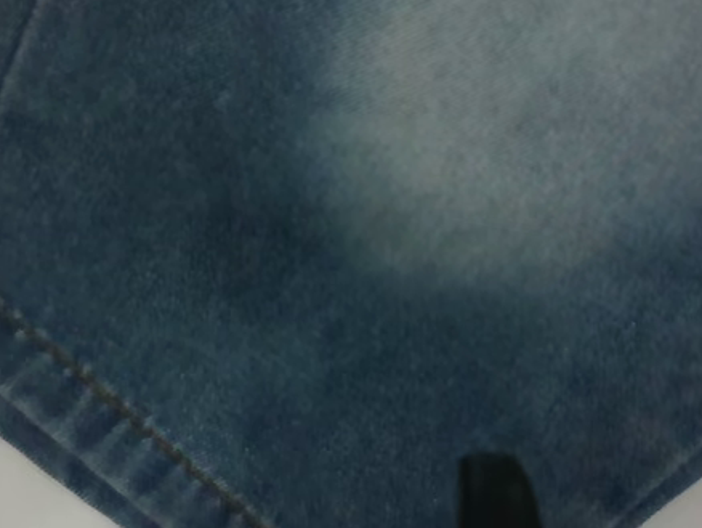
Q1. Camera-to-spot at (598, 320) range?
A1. Roughly 262 mm.

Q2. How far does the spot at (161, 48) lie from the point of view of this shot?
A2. Roughly 253 mm.

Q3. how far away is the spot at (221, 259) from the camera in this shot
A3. Roughly 265 mm.

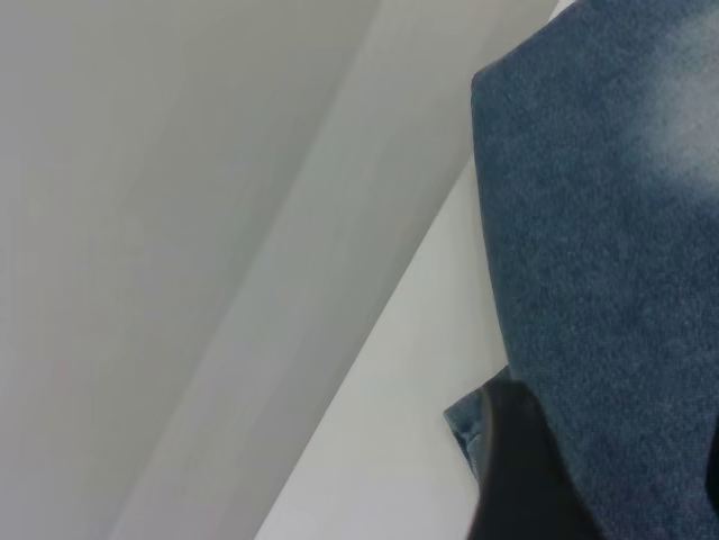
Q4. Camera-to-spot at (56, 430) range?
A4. Roughly 314 mm.

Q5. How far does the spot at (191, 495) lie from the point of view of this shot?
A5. Roughly 332 mm.

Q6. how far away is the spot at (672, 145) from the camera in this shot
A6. Roughly 218 mm.

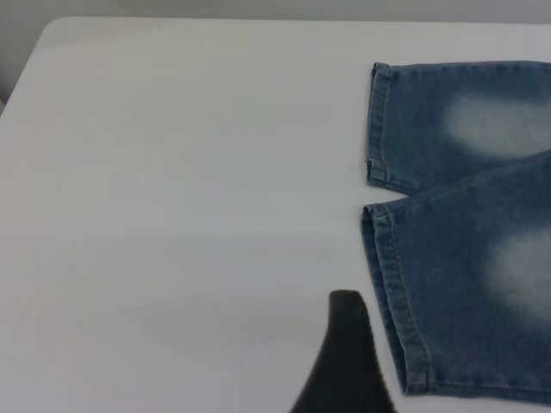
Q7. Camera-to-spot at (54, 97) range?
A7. Roughly 590 mm.

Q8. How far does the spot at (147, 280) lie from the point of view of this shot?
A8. Roughly 458 mm.

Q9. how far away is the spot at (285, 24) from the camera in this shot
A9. Roughly 664 mm.

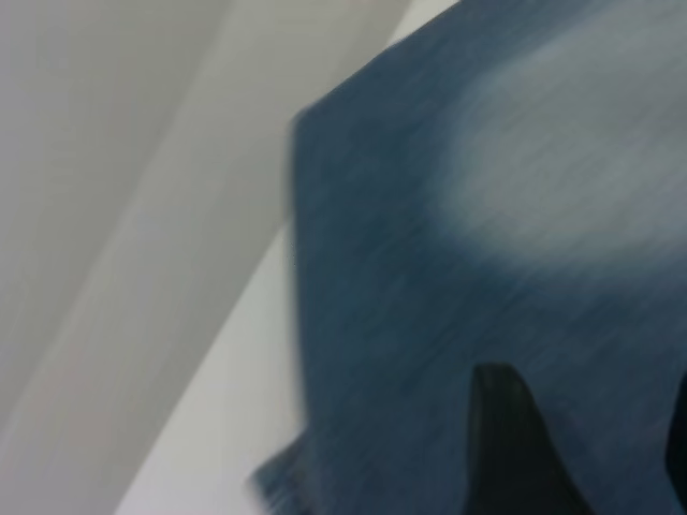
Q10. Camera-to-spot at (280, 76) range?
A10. Roughly 298 mm.

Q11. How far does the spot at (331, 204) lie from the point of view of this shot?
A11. Roughly 220 mm.

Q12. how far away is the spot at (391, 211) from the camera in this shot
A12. Roughly 208 mm.

